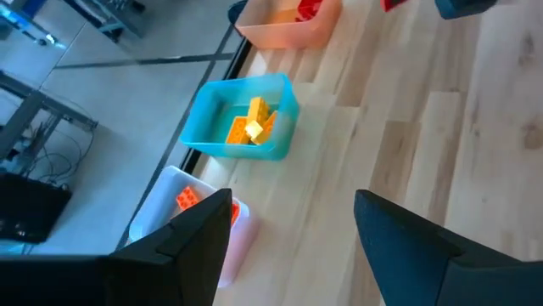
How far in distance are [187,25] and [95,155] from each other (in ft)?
5.203

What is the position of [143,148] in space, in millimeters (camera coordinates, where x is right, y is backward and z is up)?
(-1041, -2204, 59)

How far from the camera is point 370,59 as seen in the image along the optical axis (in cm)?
43.9

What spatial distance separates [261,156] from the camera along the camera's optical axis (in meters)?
0.433

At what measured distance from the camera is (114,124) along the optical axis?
2.615 metres

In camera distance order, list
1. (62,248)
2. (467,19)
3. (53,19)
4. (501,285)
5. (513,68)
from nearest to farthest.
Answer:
(501,285) → (513,68) → (467,19) → (62,248) → (53,19)

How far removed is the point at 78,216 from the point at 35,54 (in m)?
3.039

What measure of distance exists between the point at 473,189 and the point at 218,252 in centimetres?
31.7

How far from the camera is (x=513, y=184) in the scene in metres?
0.283

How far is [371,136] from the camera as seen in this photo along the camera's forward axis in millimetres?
381

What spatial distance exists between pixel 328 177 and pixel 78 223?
8.140ft

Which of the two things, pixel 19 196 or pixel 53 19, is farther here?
pixel 53 19

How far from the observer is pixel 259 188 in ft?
1.421

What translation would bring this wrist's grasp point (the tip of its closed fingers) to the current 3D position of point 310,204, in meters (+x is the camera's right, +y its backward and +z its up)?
(0.041, -0.270, -0.048)

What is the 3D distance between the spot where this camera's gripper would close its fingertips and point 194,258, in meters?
0.052

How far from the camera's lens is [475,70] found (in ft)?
1.156

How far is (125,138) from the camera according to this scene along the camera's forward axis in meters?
2.408

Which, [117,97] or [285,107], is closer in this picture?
[285,107]

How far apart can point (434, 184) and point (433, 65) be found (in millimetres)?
175

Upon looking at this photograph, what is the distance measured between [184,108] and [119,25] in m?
2.150

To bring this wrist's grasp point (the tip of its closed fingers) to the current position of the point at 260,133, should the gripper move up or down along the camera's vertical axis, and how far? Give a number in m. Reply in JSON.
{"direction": "up", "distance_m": 0.052}

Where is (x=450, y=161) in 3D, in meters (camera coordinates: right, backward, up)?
(0.209, -0.320, -0.006)

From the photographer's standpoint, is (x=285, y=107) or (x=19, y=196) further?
(x=19, y=196)

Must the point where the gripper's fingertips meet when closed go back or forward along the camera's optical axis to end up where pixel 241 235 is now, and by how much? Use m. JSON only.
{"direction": "forward", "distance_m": 0.256}

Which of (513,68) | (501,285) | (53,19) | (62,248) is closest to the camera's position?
(501,285)

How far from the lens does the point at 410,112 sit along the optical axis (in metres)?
0.369

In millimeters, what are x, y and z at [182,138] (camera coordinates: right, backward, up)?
(-155, -471, 30)
